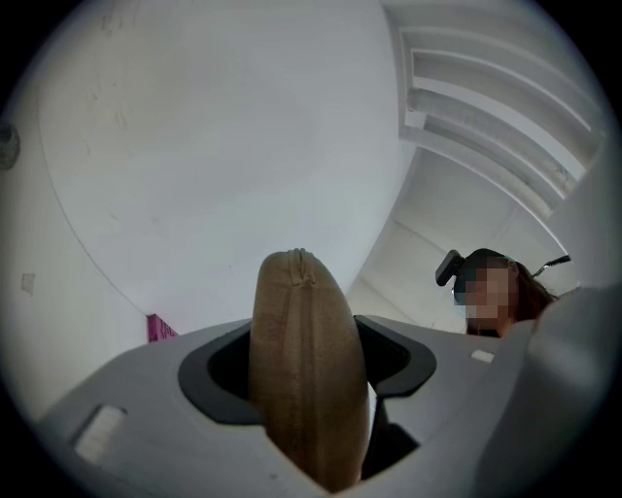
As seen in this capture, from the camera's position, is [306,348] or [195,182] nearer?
[306,348]

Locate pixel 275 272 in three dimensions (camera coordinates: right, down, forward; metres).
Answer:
(-0.023, 0.017, 0.094)

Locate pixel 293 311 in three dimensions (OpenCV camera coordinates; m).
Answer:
(-0.009, 0.035, 0.075)

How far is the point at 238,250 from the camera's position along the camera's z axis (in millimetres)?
440

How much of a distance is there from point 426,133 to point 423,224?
1.22m

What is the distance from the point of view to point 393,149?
0.72 m

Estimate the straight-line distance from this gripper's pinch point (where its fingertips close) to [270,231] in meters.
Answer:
0.42

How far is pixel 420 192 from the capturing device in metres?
1.41

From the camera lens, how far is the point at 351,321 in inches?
3.12

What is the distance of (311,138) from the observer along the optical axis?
1.240 feet

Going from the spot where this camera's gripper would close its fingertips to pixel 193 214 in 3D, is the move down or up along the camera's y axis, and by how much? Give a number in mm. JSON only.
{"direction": "up", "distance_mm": 127}

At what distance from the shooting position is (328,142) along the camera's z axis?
1.401 ft

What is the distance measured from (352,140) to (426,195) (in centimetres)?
146.0

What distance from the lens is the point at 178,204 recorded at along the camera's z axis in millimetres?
244

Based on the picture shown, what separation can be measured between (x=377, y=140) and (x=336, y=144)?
31.2 cm

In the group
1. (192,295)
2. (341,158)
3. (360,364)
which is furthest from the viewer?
(341,158)

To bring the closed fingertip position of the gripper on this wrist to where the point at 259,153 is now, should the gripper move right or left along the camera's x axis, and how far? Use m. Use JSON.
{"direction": "left", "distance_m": 0.132}

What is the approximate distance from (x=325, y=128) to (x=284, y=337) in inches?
20.62

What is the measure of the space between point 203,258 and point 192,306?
0.714 ft

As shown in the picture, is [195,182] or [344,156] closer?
[195,182]

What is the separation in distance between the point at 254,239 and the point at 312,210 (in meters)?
0.26

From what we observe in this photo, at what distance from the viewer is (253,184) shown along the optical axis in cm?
35.0

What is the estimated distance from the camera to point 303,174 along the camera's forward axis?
443 mm

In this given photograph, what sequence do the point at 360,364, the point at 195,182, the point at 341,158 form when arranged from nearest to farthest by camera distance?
the point at 360,364 < the point at 195,182 < the point at 341,158

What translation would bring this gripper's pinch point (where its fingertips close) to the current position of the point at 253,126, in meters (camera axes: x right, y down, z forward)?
(-0.137, -0.319, 0.150)

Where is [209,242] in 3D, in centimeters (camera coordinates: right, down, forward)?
(-27.4, -1.0, 35.0)

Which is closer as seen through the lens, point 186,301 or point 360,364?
point 360,364
